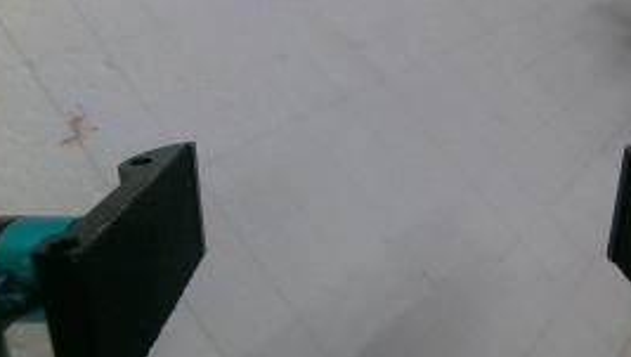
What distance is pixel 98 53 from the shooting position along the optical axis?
14.6 centimetres

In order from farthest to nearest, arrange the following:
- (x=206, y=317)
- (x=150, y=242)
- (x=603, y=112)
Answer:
(x=603, y=112) > (x=206, y=317) > (x=150, y=242)

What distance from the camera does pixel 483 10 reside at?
234 millimetres

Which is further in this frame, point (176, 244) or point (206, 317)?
point (206, 317)

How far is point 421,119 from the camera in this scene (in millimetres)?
179

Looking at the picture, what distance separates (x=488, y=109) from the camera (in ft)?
0.642

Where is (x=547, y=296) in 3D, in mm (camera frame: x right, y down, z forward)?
(73, 37, 158)

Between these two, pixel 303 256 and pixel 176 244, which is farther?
pixel 303 256

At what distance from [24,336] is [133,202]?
0.038 m

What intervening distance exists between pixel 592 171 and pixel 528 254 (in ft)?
0.202

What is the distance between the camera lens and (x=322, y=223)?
143mm

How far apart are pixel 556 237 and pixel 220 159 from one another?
4.58 inches

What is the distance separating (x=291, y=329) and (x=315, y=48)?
0.098 metres

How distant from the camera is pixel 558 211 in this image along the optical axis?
0.180 m

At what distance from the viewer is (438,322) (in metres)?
0.140

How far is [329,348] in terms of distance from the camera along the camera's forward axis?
0.414 feet

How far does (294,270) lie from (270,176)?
2.8 cm

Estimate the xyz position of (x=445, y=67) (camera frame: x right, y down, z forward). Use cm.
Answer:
(5.2, -4.5, 20.0)

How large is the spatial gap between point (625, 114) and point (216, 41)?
0.192 meters

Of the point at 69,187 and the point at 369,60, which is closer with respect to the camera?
the point at 69,187

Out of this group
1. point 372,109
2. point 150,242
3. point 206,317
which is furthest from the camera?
point 372,109

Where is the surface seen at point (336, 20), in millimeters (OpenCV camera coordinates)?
(8, -60, 191)

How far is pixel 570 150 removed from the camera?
0.202 meters
